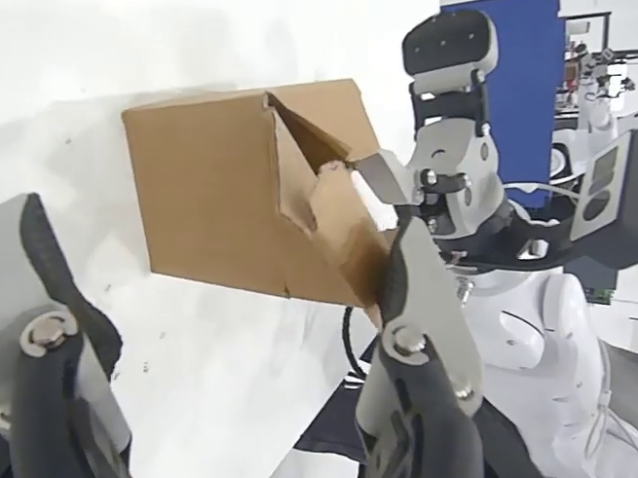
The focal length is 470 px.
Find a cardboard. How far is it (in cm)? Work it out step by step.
Location: (246, 196)
Edge pixels: (246, 91), (267, 293)
Size in the image = √((267 − 246)² + (293 − 91)²) = 203 px
Physical size ≈ 8.0 cm
Depth = focal length × physical size ÷ size in the image = 470 × 8.0 ÷ 203 = 18.5 cm
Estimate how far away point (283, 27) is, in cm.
32.4
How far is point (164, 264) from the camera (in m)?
0.227
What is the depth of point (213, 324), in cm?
28.2
